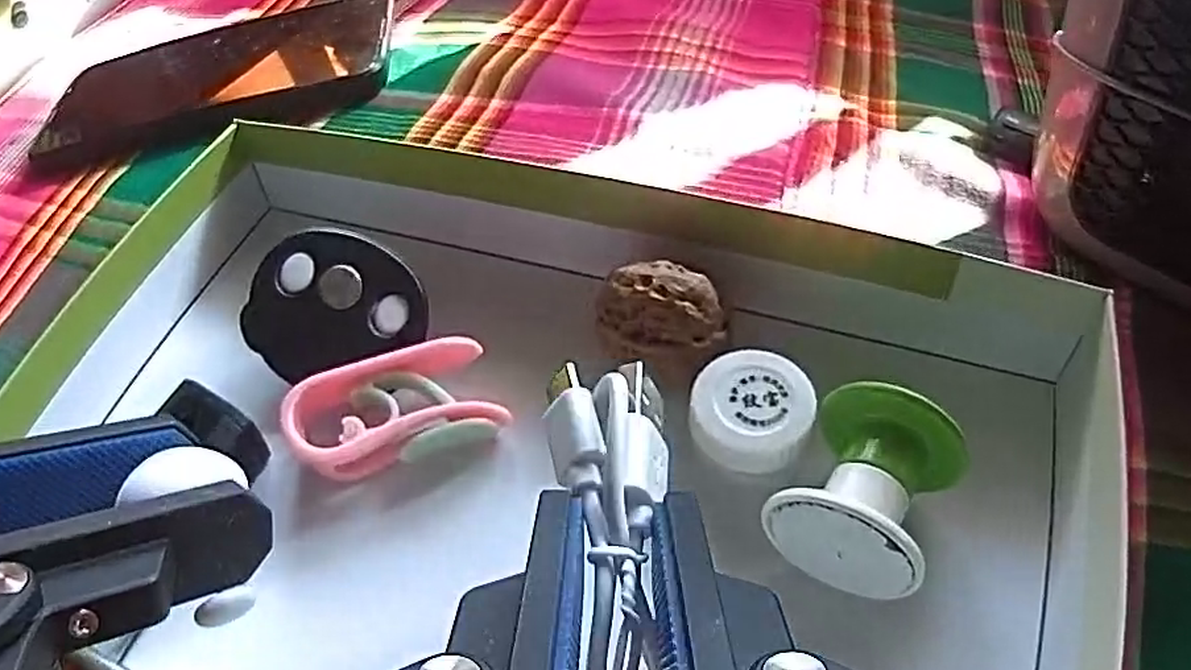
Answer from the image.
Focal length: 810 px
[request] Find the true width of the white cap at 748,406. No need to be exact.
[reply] 3 centimetres
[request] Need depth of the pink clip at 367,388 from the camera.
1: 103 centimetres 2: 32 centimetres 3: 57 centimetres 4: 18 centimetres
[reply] 4
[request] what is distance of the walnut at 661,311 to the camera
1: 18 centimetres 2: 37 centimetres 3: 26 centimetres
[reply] 1
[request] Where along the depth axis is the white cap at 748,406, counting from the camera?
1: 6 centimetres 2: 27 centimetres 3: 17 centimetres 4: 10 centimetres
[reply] 3
